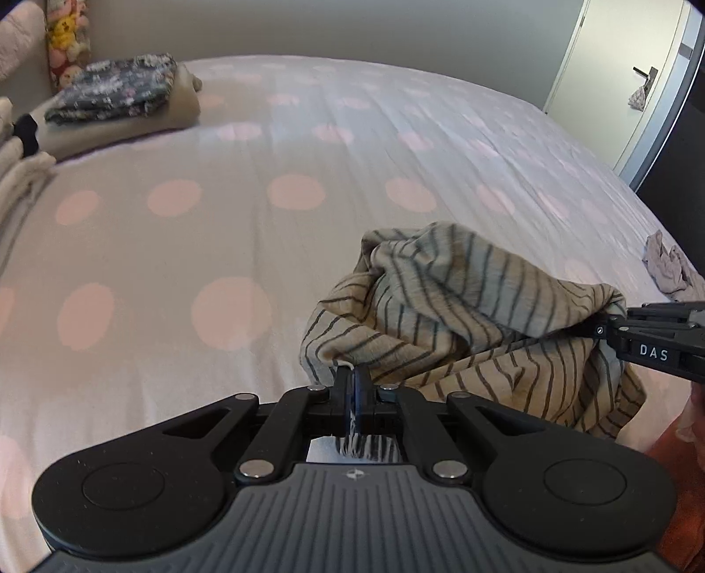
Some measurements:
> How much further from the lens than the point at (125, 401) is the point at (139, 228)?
10.2cm
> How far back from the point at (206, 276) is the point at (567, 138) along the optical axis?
59.8cm
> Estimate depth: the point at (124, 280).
25.7cm
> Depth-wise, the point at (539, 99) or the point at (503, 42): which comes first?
the point at (503, 42)
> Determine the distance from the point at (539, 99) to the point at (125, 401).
270.7cm
